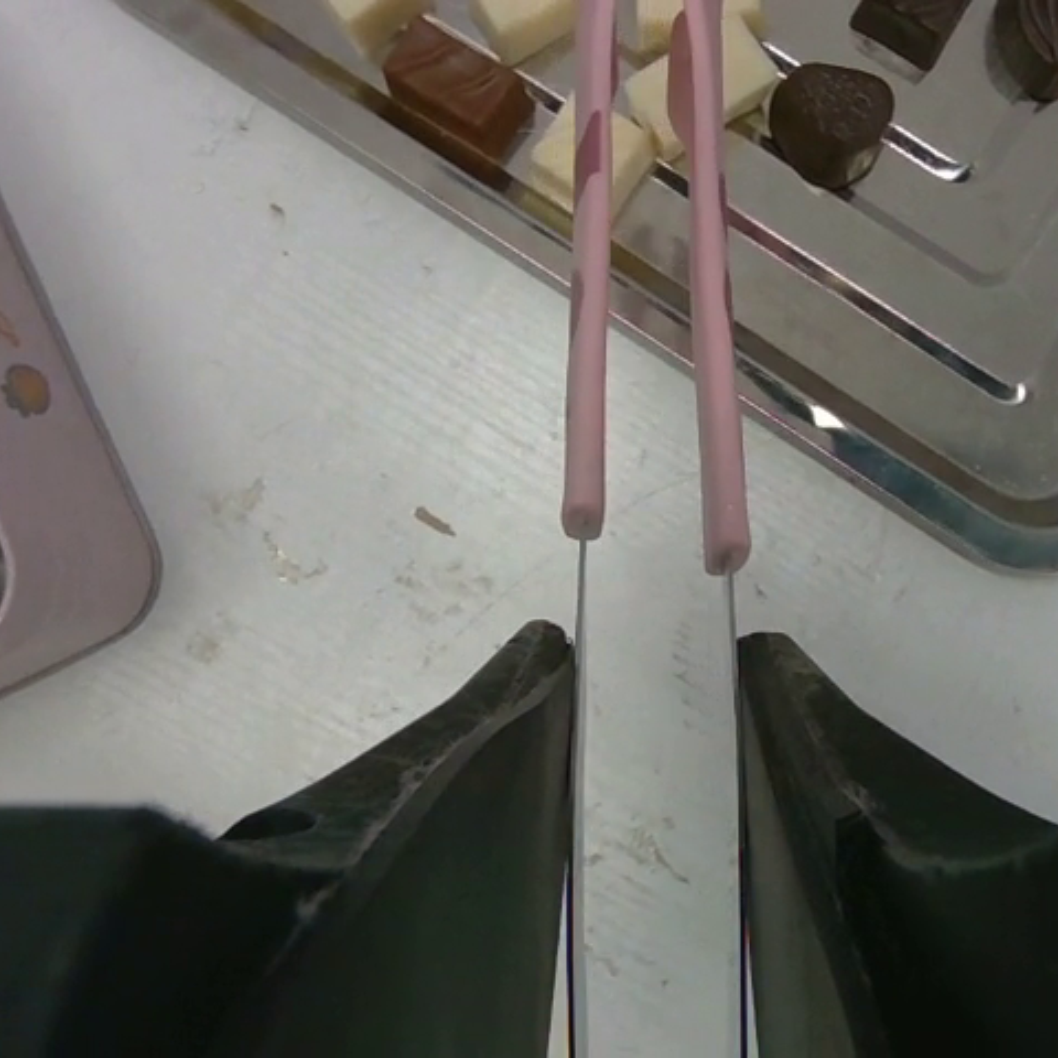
If the chocolate located at column 834, row 100 slid sideways at a constant speed, which way, left or right, would get it out of the photo sooner?
Answer:
right
If things can only be pushed leftward in the camera's view, which of the chocolate located at column 834, row 100 or the dark chunk located at column 1054, row 54 should be pushed to widen the gap between them?
Answer:
the chocolate
If each half of the frame held a separate inventory, which half's inventory, right or left, would contain the dark chunk located at column 1054, row 54?
Answer:
right
